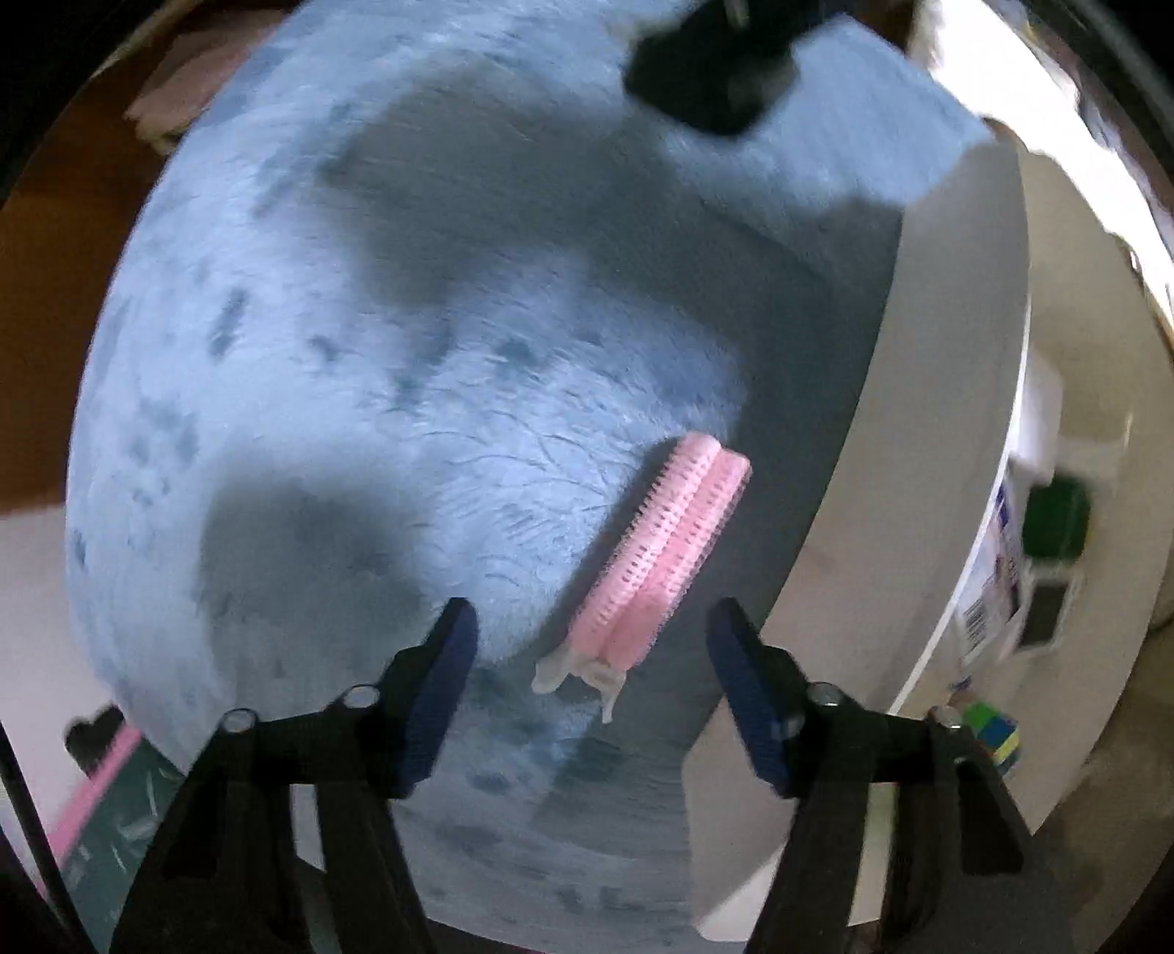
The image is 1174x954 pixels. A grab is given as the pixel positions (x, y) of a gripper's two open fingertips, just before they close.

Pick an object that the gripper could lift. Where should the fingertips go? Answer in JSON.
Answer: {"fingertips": [[561, 557], [696, 610]]}

